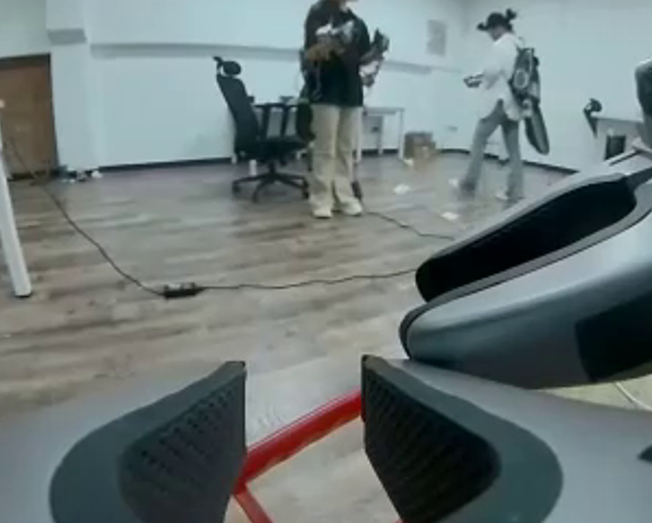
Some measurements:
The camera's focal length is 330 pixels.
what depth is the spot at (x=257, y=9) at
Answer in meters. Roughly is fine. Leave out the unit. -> 3.2
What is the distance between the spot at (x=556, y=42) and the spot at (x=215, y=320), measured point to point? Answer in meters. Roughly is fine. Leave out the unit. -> 5.2
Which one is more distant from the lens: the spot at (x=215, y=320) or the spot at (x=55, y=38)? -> spot at (x=55, y=38)
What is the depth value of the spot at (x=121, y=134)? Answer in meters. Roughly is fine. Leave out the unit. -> 3.2
